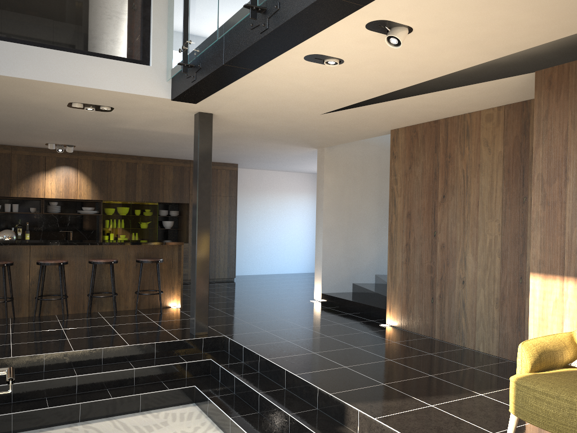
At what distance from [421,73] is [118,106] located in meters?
3.49

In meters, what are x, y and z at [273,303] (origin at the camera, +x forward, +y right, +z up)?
(8.51, -0.25, -1.36)

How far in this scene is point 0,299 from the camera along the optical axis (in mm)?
6749

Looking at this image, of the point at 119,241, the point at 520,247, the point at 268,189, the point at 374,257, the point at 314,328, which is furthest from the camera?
the point at 268,189

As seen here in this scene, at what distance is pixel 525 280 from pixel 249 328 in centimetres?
333

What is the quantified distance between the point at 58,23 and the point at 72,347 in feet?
81.0

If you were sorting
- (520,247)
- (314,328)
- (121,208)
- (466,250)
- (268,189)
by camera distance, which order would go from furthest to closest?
(268,189), (121,208), (314,328), (466,250), (520,247)

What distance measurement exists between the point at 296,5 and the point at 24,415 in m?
4.17

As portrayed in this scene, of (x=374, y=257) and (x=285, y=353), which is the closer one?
(x=285, y=353)

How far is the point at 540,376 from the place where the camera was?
2.99 m

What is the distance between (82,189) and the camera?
9920 mm

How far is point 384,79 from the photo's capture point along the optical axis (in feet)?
14.7

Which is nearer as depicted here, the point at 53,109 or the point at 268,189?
the point at 53,109

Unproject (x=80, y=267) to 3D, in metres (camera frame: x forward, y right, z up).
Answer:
(7.24, -3.02, -0.64)

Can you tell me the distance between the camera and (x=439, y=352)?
18.0 feet

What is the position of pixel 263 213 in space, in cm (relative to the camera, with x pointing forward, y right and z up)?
(1290, -63, 24)

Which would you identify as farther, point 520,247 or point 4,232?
point 4,232

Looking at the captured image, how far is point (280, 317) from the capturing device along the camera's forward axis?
725 centimetres

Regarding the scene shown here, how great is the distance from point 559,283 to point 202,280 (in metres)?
3.82

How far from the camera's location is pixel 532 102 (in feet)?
16.6

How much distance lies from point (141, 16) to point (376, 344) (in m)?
4.46

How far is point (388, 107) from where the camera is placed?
5.59 m

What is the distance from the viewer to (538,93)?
4.11m
